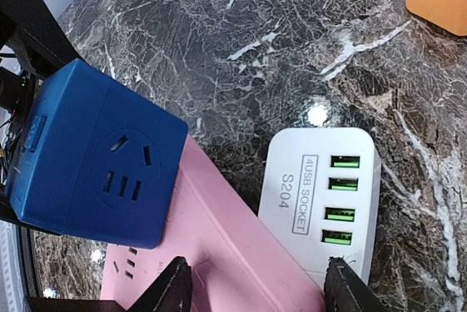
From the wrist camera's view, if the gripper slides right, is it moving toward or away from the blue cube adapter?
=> away from
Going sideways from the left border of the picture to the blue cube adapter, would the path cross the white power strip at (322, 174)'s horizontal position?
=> no
